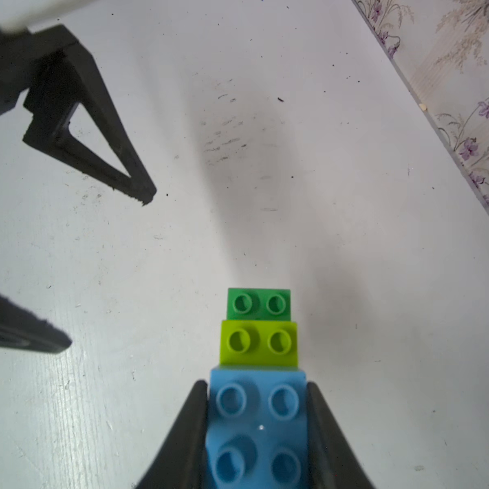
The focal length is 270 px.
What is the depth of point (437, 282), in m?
0.253
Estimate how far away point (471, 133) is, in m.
0.299
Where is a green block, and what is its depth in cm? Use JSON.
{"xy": [254, 342], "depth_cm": 8.8}
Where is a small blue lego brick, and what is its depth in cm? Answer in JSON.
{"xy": [257, 420], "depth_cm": 7.0}
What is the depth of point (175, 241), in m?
0.262
